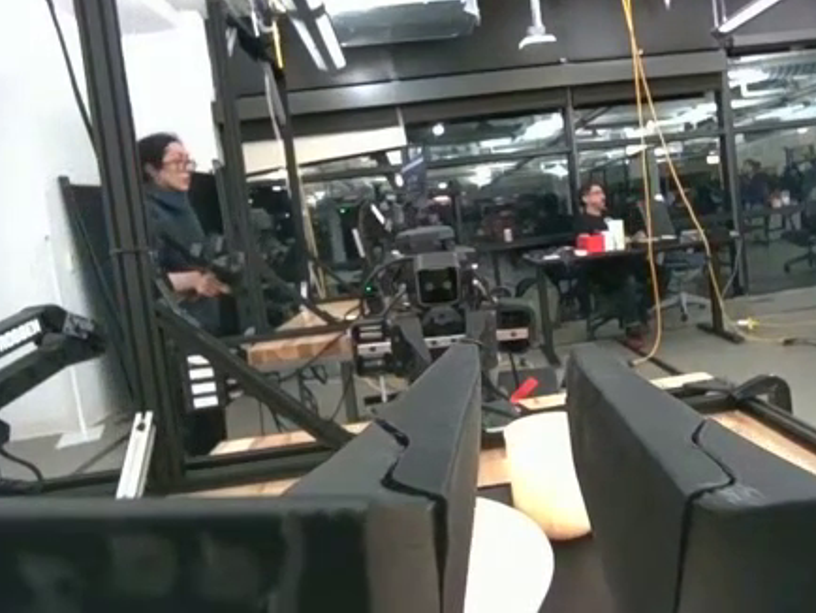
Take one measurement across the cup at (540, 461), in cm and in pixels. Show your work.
Real size: about 10.7 cm
Opposite edges: (531, 415), (557, 540)
Apparent size = sqrt((557 - 531)^2 + (540 - 415)^2) = 128 px
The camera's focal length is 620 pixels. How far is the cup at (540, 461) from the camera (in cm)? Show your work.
Distance = focal length * real size / apparent size = 620 * 10.7 / 128 = 51.8 cm
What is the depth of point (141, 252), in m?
0.701
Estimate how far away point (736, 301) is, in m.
4.872
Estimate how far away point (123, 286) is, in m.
0.700
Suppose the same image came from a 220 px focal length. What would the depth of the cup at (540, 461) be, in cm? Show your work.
Distance = focal length * real size / apparent size = 220 * 10.7 / 128 = 18.4 cm
